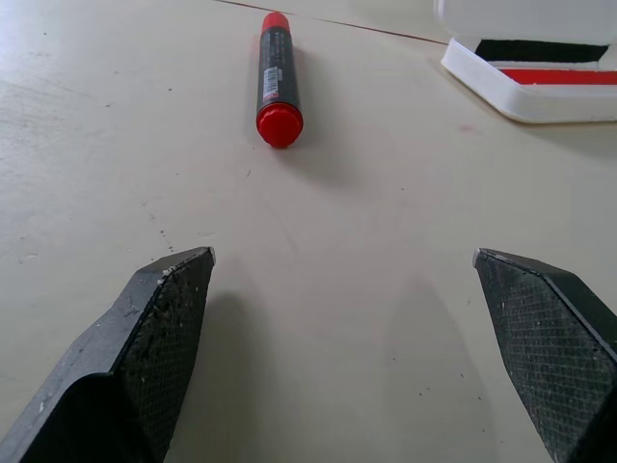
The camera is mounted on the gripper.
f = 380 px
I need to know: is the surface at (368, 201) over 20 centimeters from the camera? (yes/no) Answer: no
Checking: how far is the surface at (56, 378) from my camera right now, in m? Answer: 0.056 meters
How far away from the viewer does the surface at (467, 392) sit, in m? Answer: 0.096 meters
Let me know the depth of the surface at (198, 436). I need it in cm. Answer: 8.1 centimeters
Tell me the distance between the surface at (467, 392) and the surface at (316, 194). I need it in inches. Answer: 3.0 inches
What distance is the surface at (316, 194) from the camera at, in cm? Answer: 13.7 centimeters
